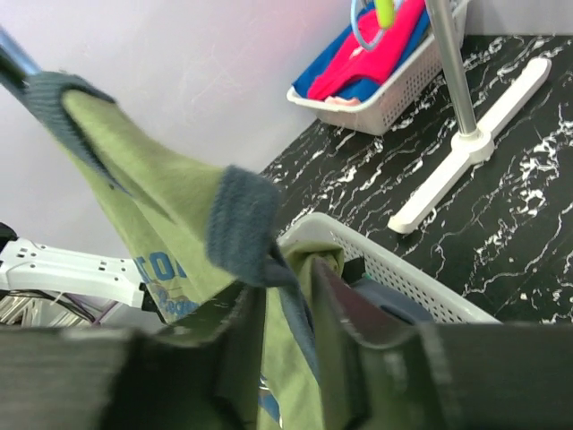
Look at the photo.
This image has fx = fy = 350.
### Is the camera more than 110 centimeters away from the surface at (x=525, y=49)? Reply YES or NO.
NO

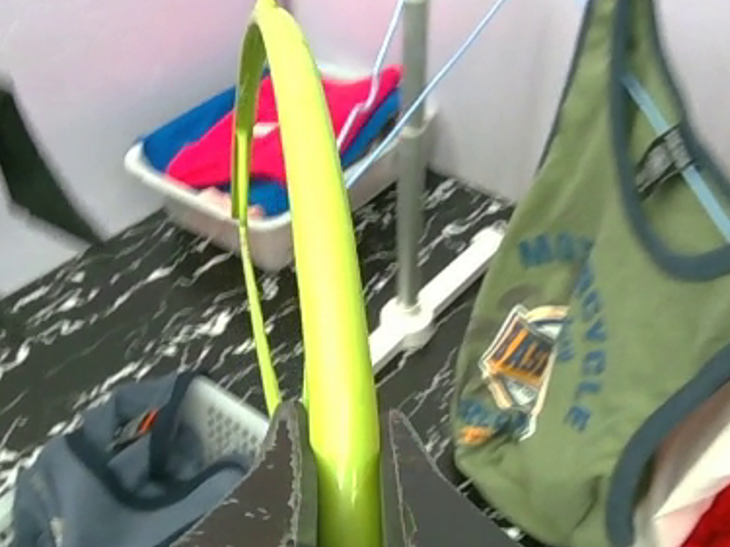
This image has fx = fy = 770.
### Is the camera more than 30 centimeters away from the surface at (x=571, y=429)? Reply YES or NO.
YES

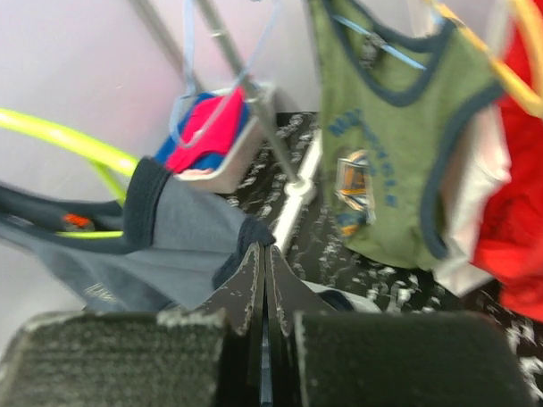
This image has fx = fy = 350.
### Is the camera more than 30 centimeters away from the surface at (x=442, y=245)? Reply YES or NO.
YES

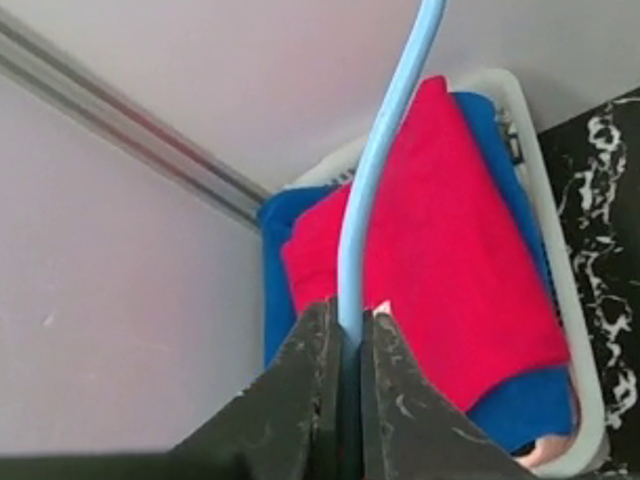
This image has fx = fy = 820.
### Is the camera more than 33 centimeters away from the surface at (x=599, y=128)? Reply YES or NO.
YES

